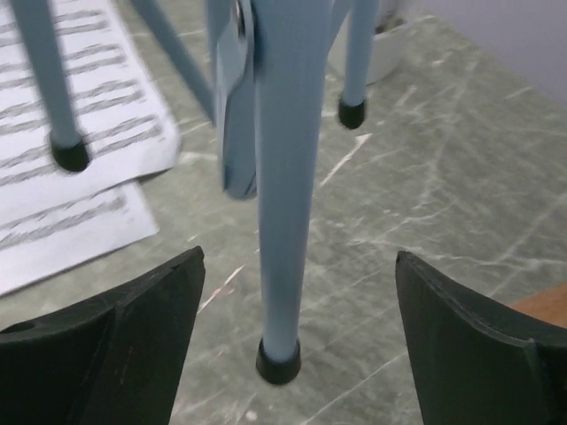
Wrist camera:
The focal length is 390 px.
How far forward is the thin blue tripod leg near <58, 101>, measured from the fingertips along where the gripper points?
6cm
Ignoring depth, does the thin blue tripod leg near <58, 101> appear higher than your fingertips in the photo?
yes
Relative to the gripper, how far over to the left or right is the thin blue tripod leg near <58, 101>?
left 11cm
